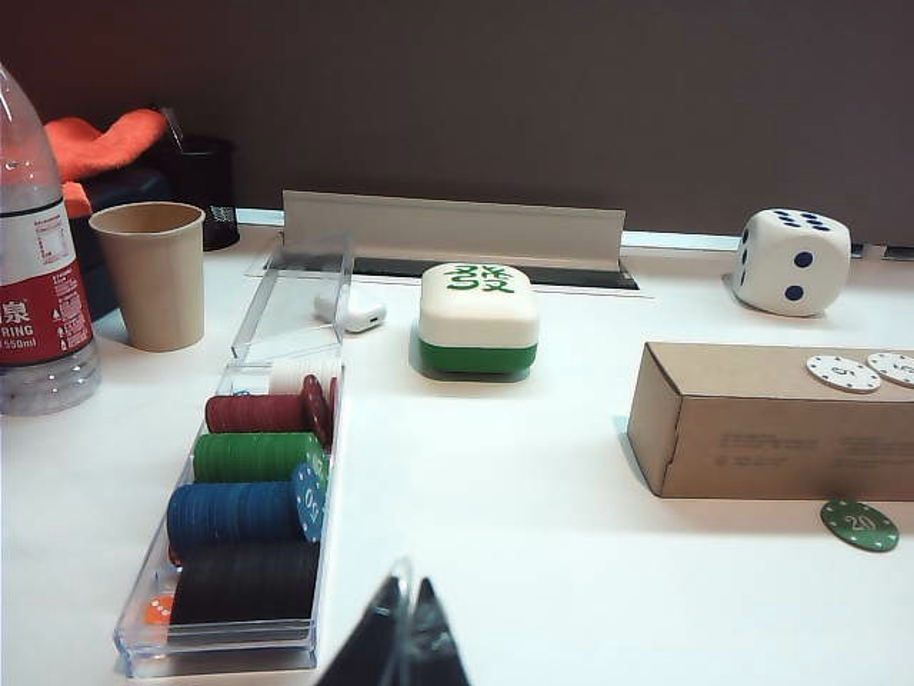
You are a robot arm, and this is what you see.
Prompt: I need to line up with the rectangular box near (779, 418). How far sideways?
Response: 17.2 centimetres right

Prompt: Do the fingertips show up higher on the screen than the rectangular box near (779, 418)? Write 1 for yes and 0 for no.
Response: 0

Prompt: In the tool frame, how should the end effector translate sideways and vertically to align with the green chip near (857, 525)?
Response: 21.9 centimetres right / 17.9 centimetres down

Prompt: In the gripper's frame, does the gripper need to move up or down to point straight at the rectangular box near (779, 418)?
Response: down

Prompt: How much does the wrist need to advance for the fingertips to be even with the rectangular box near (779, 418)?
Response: 22.2 centimetres

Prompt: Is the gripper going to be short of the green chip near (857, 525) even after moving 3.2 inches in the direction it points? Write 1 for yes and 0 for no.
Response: 1

